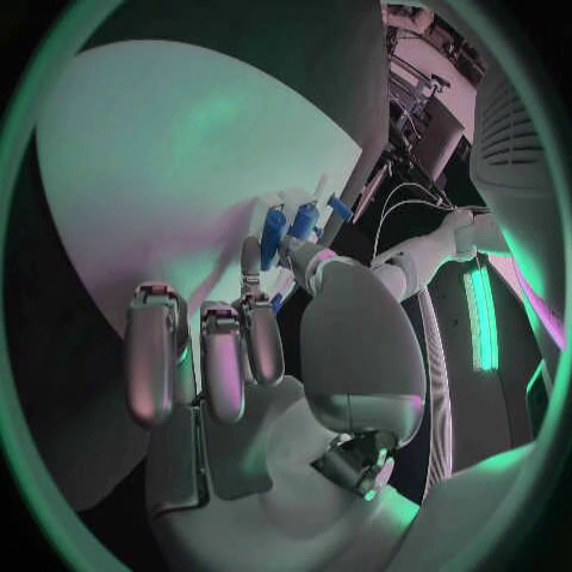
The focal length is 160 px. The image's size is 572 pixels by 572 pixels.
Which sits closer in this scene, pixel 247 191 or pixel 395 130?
pixel 247 191

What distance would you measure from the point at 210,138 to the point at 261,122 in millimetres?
34

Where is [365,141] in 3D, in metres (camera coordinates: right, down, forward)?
(0.167, -0.232, 0.245)

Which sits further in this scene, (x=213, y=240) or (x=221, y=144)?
(x=213, y=240)

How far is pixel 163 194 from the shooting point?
0.057 metres

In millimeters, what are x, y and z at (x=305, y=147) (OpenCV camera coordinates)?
(21, -98, 121)

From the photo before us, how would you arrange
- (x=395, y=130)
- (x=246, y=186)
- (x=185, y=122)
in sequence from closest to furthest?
1. (x=185, y=122)
2. (x=246, y=186)
3. (x=395, y=130)

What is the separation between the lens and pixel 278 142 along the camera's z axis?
9.4 cm

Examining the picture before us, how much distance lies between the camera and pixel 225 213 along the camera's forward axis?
98 mm

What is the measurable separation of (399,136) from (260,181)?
0.761 m

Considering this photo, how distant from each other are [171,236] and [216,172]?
0.037 meters

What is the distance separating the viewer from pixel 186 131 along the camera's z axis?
1.91 inches

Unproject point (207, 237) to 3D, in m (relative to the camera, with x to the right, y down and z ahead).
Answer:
(-0.048, -0.025, 0.097)

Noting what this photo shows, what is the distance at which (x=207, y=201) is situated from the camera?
81mm

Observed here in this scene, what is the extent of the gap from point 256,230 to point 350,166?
0.804 feet

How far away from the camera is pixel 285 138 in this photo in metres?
0.097

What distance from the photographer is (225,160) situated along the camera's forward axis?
0.074 m

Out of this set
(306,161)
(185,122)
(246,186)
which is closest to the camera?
(185,122)

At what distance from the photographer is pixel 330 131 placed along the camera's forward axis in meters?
0.133

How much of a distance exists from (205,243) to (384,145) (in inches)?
27.49

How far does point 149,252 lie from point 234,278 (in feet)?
0.304

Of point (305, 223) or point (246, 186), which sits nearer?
point (246, 186)

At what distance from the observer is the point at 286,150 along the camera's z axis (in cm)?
10.6
